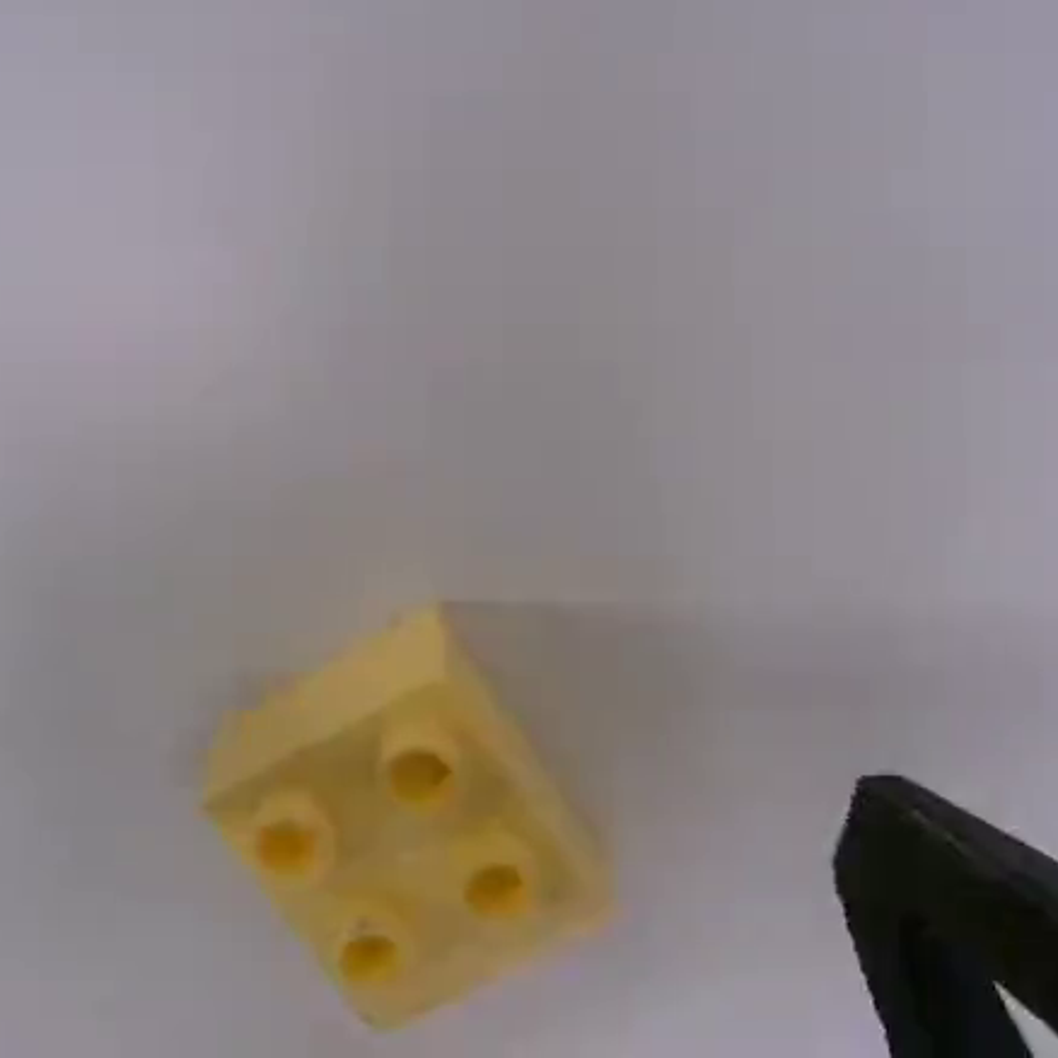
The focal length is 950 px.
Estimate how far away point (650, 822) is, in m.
0.125
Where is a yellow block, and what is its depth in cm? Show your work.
Pixel: (423, 834)
Opposite edges: (299, 676), (503, 973)
Apparent span = sqrt((503 - 299)**2 + (973 - 676)**2) = 360 px
Physical span ~ 4.1 cm
Distance = focal length * physical span / apparent span = 950 * 4.1 / 360 = 10.8 cm
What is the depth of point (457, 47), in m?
0.099
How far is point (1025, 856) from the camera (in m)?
0.073
